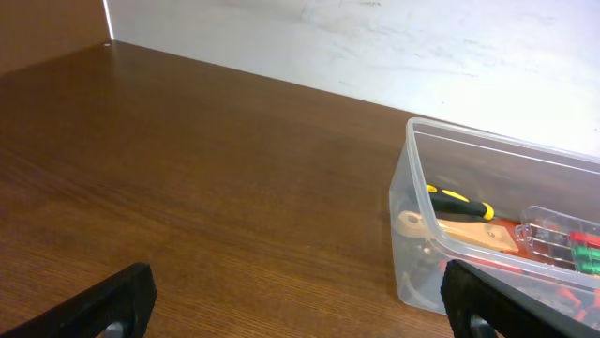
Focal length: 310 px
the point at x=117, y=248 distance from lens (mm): 270
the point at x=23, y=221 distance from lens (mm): 275
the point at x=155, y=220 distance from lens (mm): 300
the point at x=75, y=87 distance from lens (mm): 480
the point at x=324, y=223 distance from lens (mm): 331
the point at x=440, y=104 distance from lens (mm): 586
